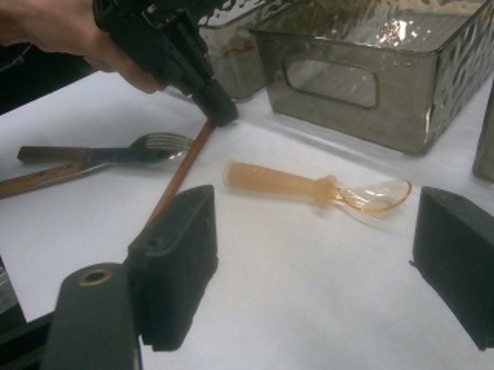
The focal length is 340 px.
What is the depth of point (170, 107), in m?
0.366
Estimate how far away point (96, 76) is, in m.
0.478
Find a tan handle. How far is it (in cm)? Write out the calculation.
Location: (250, 178)
Opposite edges: (225, 176), (332, 192)
Span in pixels = sqrt((332 - 225)^2 + (192 - 176)^2) = 108 px
Actual span ≈ 7.9 cm
Distance = focal length * actual span / span in pixels = 340 * 7.9 / 108 = 24.9 cm
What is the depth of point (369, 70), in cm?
21.3
